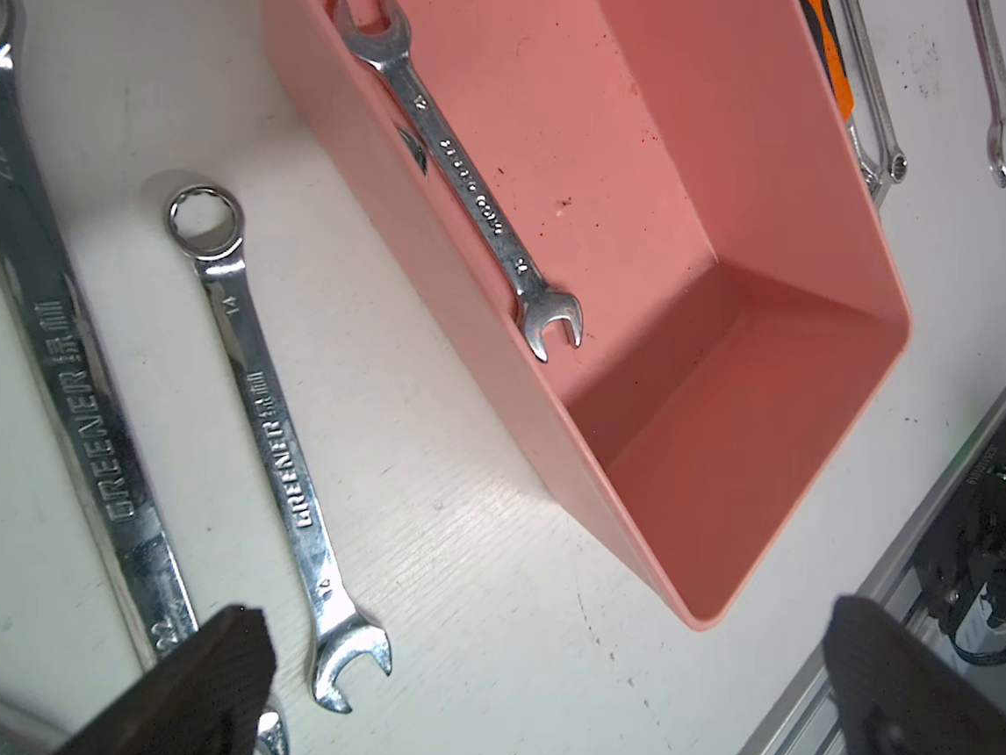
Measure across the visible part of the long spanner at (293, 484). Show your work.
Actual size ≈ 16.1 cm
Edge pixels: (200, 184), (349, 661)
Size in pixels = √((349 - 200)² + (661 - 184)²) = 500 px
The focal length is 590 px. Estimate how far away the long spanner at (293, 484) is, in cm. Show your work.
Depth = focal length × actual size / size in pixels = 590 × 16.1 / 500 = 19.0 cm
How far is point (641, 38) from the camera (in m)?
0.261
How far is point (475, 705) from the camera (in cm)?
23.9
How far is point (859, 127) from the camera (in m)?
0.371
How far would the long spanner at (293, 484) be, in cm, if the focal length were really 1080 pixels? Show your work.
Depth = focal length × actual size / size in pixels = 1080 × 16.1 / 500 = 34.8 cm
